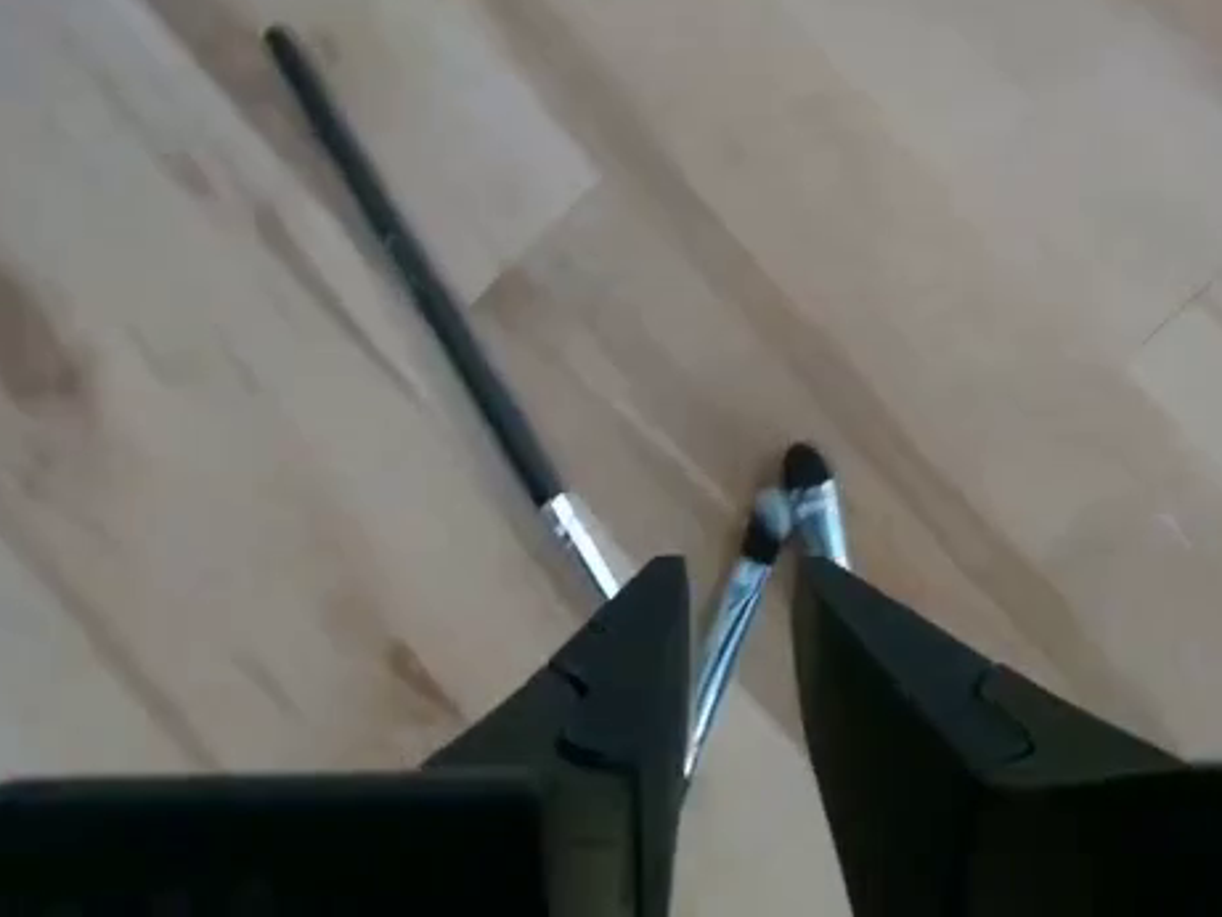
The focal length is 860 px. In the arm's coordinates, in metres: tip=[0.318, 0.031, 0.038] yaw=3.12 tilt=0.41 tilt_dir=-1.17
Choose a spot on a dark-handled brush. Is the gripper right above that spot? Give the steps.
Dark-handled brush: at (491, 398)
Going straight down, the gripper lands at: (772, 545)
Offset right in the image ≈ -0.053 m
Offset up in the image ≈ 0.027 m
Image right, in the arm's axes = (cos(yaw), sin(yaw)) = (cos(3.12), sin(3.12)) = (-1.000, 0.022)
Image up, in the arm's axes = (-sin(yaw), cos(yaw)) = (-0.022, -1.000)
Move = offset right × image right + offset up × image up = -0.053 × (-1.000, 0.022) + 0.027 × (-0.022, -1.000) = (0.052, -0.028) m
Target = tip + move = (0.318, 0.031) + (0.052, -0.028) = (0.370, 0.003) m
Length of the move = √(0.052² + (-0.028)²) = 0.059 m
Lined up (within 0.02 m)? 0.059 ≥ 0.02, so no
